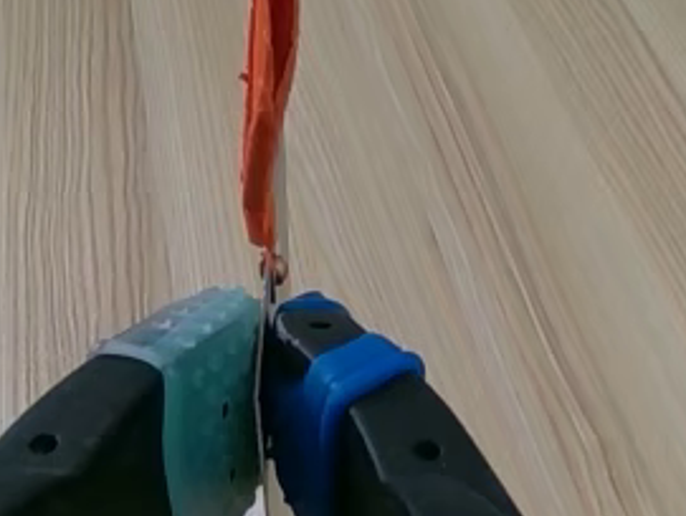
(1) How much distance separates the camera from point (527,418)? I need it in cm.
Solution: 45.7
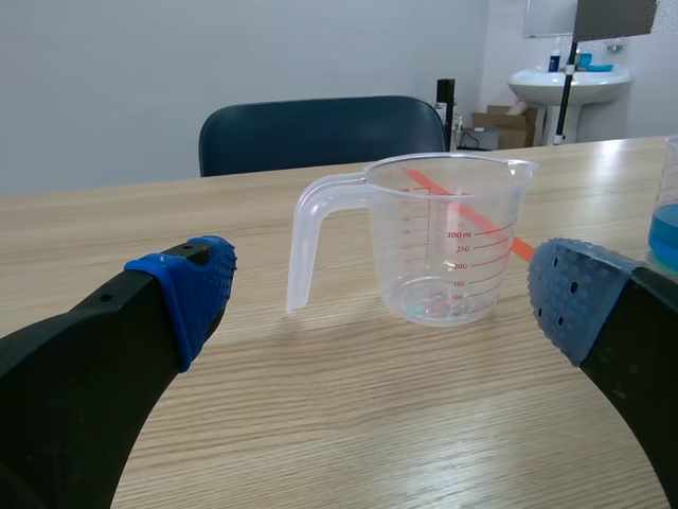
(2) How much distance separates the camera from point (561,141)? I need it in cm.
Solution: 163.2
